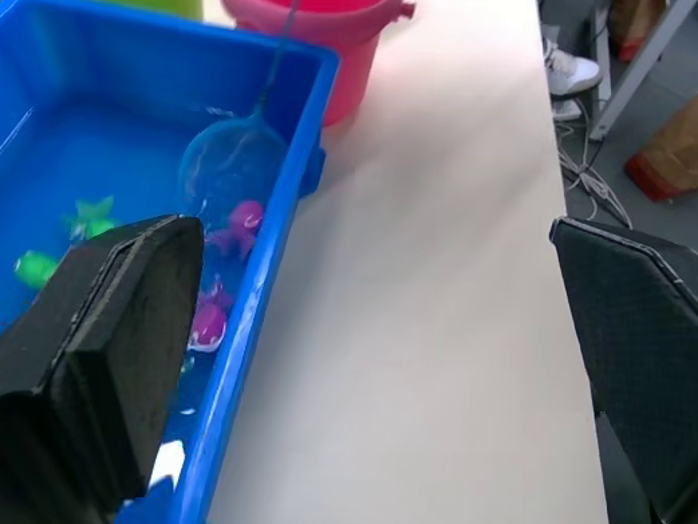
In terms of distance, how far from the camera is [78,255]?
6.8 cm

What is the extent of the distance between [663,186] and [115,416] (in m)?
1.399

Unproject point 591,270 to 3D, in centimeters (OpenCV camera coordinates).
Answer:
(3.9, 0.1, 8.5)

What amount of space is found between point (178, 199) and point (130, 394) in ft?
0.704

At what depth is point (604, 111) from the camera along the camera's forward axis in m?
1.308

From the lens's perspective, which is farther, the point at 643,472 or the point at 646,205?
the point at 646,205

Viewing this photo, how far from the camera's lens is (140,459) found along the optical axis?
6.7cm

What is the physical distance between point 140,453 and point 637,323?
0.068m

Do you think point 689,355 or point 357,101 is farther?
point 357,101

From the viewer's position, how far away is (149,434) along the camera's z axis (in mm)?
70

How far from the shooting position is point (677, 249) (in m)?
0.072

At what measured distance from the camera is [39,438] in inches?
2.15

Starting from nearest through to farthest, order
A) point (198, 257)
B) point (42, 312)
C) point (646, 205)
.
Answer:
1. point (42, 312)
2. point (198, 257)
3. point (646, 205)

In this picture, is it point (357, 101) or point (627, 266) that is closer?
point (627, 266)

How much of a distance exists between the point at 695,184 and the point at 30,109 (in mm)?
1332

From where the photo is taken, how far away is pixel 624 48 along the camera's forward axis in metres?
1.633

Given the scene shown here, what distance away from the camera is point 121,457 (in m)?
0.064

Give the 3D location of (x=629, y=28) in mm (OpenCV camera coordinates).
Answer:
(868, -723, 1611)

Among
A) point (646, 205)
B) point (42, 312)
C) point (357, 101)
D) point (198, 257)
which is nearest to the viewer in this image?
point (42, 312)

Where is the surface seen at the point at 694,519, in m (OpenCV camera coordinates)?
(0.043, 0.032, 0.064)

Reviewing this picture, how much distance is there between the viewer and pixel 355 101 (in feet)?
1.062

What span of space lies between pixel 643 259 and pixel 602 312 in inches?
0.52
